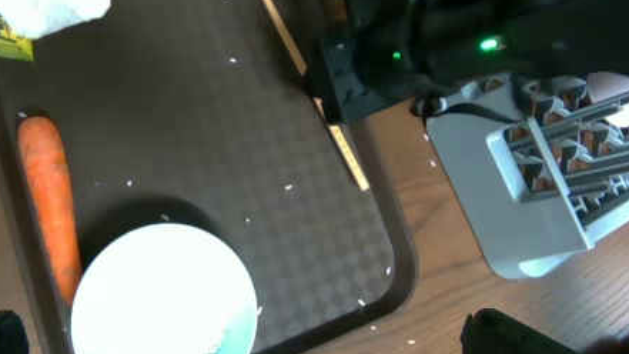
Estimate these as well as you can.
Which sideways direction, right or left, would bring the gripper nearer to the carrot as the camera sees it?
left
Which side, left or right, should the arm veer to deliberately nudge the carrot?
left
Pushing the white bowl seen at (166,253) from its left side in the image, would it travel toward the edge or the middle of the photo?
the middle
